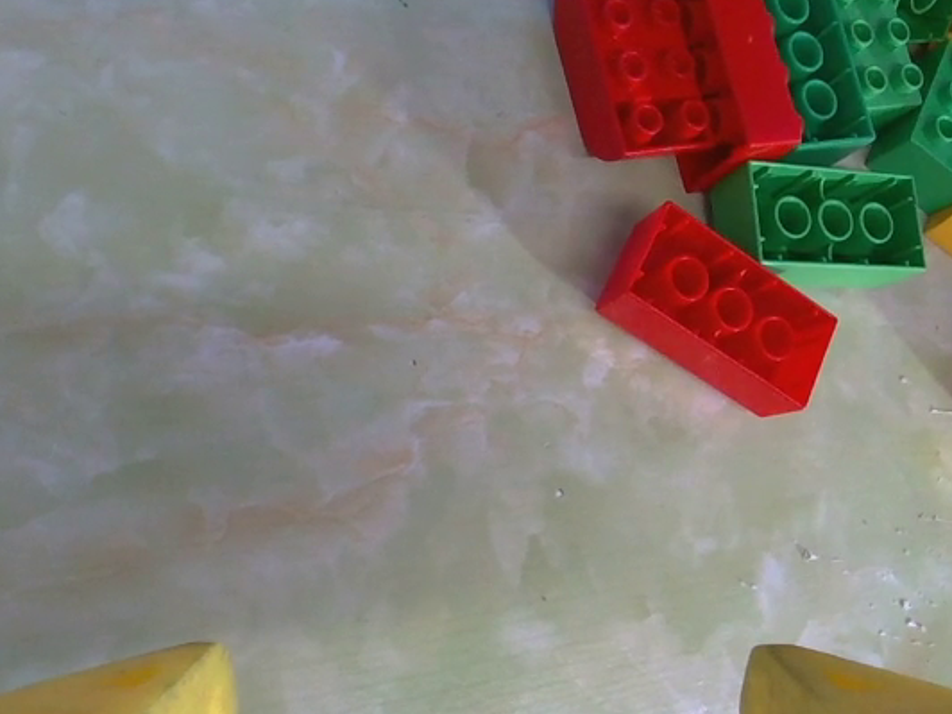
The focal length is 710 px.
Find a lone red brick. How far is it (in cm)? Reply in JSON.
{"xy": [716, 308], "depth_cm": 20.2}
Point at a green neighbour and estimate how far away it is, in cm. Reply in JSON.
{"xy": [820, 222], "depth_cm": 21.1}
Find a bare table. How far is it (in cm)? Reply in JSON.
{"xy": [267, 437], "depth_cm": 17.7}
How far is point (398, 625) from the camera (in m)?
0.18
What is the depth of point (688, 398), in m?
0.21
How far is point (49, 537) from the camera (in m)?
0.16
